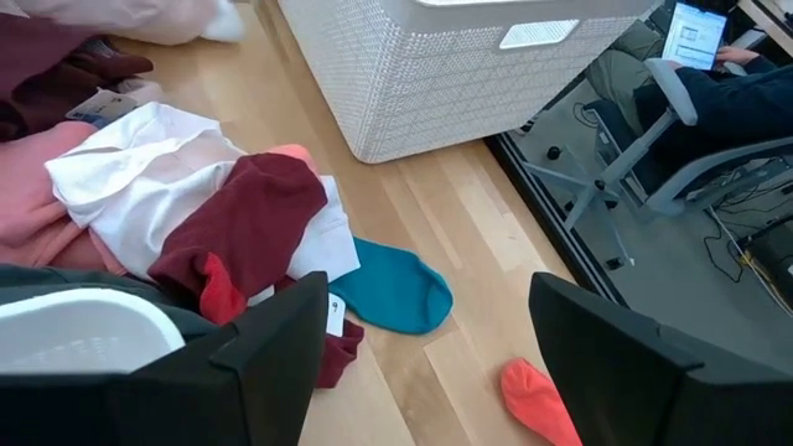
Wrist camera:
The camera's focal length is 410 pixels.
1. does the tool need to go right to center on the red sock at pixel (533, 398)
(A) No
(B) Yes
B
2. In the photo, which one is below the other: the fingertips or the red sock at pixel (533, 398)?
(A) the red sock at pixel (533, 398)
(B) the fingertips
A
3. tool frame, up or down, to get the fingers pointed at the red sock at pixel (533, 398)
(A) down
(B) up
A
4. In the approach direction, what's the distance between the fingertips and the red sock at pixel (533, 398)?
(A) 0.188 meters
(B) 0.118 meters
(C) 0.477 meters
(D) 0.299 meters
A
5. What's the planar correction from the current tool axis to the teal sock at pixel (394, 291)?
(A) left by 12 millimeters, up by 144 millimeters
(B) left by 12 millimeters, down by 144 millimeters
B
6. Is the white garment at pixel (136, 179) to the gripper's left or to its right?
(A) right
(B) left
B
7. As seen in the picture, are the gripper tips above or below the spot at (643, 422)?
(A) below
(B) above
B
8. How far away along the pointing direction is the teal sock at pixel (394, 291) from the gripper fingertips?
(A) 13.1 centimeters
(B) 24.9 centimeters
B
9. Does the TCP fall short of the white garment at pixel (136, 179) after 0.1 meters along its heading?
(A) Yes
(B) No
A
